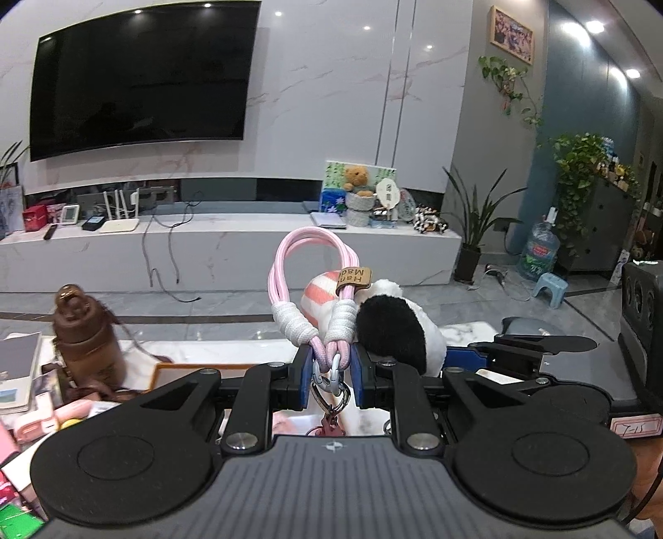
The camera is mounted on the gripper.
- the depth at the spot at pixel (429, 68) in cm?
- 135 cm
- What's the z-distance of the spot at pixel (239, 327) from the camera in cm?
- 121 cm
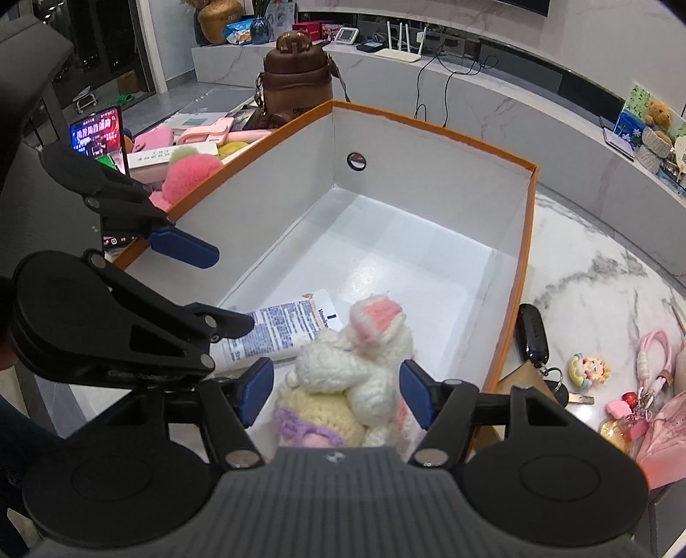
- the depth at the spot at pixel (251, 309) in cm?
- 28 cm
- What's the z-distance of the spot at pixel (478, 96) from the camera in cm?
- 101 cm
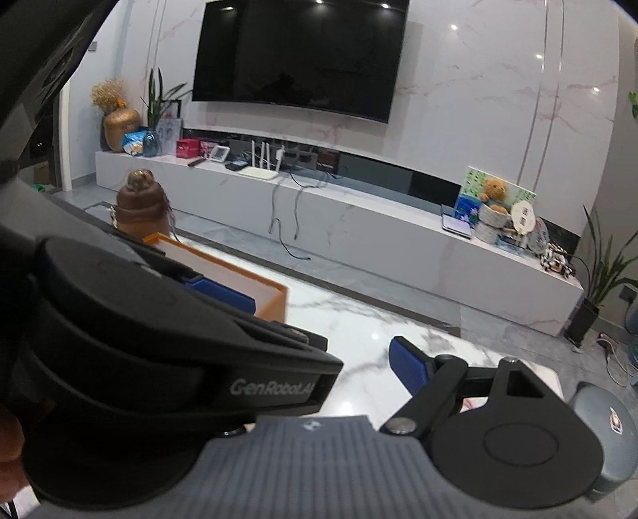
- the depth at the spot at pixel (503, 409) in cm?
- 6 cm
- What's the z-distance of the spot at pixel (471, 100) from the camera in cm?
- 110 cm
